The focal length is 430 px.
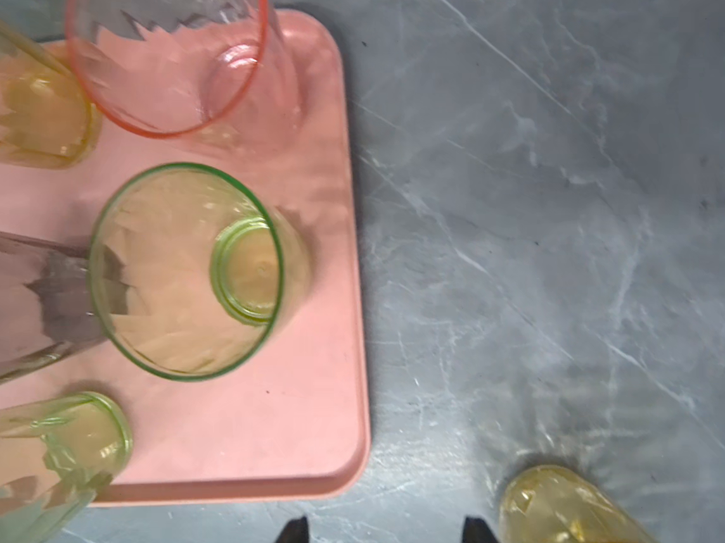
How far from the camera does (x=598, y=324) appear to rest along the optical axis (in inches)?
9.62

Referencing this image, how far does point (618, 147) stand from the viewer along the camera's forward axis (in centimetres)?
24.3

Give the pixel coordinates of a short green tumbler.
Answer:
[187,273]

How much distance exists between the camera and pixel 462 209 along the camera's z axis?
255mm

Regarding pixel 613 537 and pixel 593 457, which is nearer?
pixel 613 537

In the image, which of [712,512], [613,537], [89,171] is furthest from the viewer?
[89,171]

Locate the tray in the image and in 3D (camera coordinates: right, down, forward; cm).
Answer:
(324,359), at (-2.2, 5.2, 26.4)

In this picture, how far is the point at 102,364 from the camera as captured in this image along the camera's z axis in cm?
28.5

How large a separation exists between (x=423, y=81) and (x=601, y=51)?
99mm

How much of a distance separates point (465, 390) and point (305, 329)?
0.10 metres

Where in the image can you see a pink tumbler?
(168, 30)

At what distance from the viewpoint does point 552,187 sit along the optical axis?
0.814 ft

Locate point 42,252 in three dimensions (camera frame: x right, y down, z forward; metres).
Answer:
(-0.165, -0.008, 0.226)

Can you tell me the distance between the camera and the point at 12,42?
0.22 metres

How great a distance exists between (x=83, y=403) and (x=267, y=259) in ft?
0.47

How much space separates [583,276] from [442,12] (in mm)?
165

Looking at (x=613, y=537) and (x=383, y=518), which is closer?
(x=613, y=537)

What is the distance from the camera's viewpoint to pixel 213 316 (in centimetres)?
27.1

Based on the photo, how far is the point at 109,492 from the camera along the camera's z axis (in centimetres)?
28.3

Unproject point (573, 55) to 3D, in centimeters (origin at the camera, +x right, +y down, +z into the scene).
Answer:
(12.0, -11.3, 24.7)
